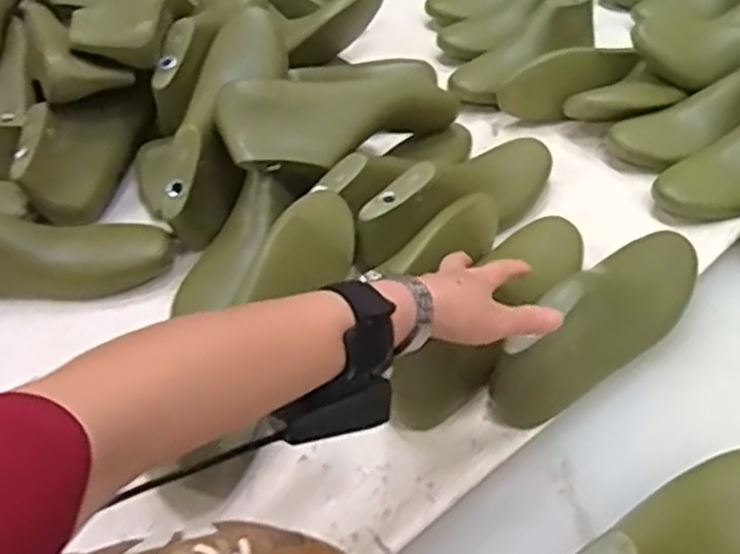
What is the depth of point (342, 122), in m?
0.71
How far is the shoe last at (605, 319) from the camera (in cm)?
63.9
